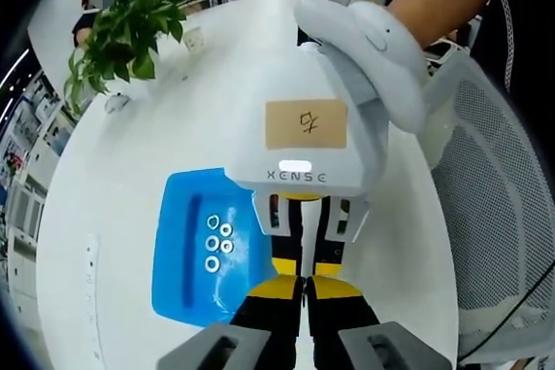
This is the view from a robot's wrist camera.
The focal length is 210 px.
the tan sticker at (297, 123) end-to-end length = 25 mm
width of the tan sticker at (297, 123) in scene = 15 mm
the blue container at (189, 294) depth (from camera) = 192 mm
depth to the tan sticker at (297, 123) = 61 mm
